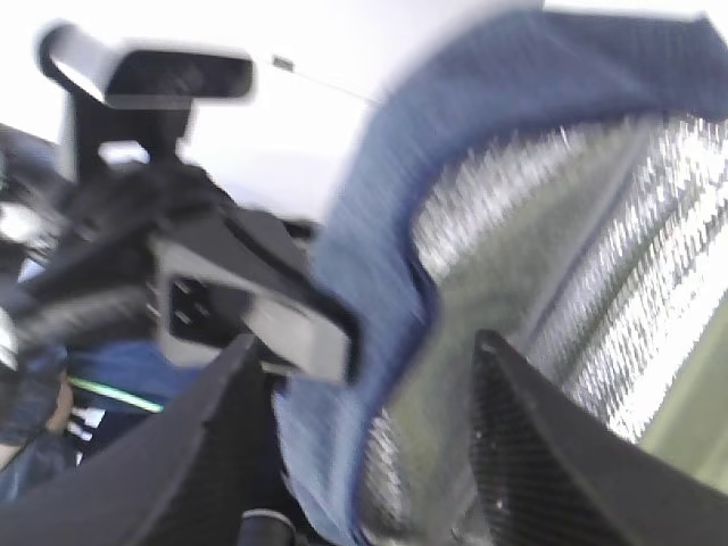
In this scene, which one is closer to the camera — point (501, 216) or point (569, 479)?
point (569, 479)

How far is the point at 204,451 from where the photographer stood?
8.0 centimetres

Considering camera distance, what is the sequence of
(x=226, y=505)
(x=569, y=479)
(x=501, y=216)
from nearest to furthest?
(x=569, y=479) → (x=226, y=505) → (x=501, y=216)

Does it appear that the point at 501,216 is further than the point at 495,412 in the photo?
Yes

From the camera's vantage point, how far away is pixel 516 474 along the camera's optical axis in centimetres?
8.7

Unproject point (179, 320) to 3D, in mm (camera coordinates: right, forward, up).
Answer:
(-65, 194, -23)

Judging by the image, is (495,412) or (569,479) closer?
(569,479)

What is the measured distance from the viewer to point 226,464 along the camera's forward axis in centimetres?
9.3

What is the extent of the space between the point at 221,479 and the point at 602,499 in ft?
0.19

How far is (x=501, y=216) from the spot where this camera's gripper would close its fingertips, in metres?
0.05

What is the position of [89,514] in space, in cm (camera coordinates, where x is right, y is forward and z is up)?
(-3.0, 6.0, -2.8)

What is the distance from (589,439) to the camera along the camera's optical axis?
0.08 metres

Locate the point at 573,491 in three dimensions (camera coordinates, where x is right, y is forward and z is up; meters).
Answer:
(0.024, 0.066, -0.028)

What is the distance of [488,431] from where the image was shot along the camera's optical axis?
102mm

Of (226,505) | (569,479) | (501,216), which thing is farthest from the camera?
(501,216)

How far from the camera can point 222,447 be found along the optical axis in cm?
9.0

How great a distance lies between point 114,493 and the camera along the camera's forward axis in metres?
0.07

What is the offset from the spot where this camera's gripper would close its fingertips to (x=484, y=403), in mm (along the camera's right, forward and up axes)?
(23, -18, -2)

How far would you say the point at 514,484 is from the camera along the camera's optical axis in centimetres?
8.9

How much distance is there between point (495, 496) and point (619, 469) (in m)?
0.03

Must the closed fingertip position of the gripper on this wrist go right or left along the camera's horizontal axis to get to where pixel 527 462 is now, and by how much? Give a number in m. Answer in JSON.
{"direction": "right", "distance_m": 0.025}

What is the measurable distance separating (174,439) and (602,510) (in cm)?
5.5

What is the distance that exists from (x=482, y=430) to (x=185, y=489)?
5.6cm

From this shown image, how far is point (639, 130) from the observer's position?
0.14 m
